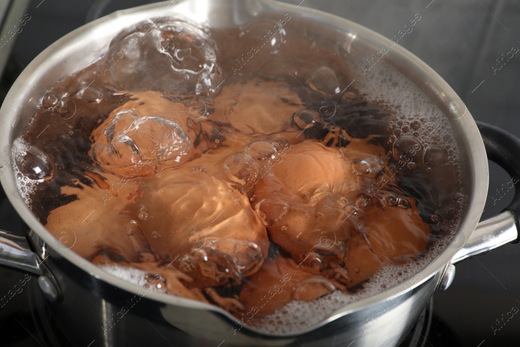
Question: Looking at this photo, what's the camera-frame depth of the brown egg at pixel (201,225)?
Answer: 22.4 cm.

